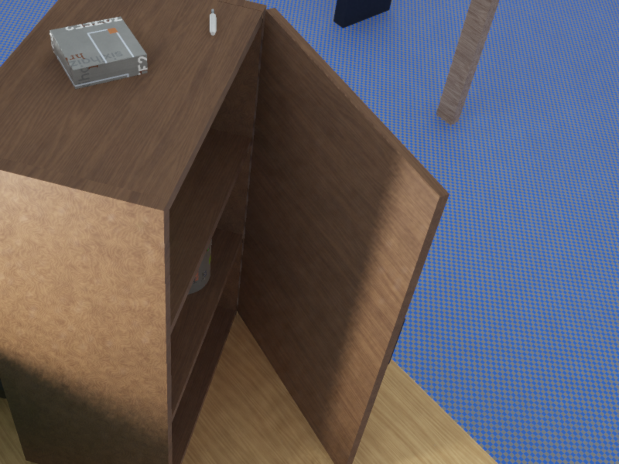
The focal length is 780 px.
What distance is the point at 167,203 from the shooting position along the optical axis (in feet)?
2.51

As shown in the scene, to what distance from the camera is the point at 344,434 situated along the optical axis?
1237 millimetres

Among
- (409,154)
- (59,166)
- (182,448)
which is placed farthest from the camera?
(182,448)

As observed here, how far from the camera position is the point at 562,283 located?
108.57 inches

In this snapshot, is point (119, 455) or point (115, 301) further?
point (119, 455)

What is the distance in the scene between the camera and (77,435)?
1149mm

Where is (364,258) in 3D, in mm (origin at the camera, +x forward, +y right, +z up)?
(1001, 70, -34)

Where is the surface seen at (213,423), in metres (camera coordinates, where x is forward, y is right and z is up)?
(1.341, -0.165, -0.328)

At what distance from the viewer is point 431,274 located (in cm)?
270.9

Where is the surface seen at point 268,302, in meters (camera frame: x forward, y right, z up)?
(1.345, -0.071, -0.121)

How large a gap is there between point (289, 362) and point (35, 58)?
2.229 feet

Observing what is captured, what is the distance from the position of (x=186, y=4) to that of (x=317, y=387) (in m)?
0.63

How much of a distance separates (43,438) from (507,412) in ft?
5.16

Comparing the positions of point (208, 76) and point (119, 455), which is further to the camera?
point (119, 455)

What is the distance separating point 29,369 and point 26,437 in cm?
21.1

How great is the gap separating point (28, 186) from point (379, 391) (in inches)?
32.90

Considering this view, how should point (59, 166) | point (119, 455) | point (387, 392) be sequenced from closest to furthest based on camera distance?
point (59, 166) → point (119, 455) → point (387, 392)

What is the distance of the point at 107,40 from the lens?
0.88m

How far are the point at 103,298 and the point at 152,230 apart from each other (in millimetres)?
148

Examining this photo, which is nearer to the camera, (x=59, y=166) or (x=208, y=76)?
(x=59, y=166)

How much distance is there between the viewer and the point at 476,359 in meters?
2.49

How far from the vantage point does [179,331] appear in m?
1.18

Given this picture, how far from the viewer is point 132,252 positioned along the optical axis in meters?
0.81
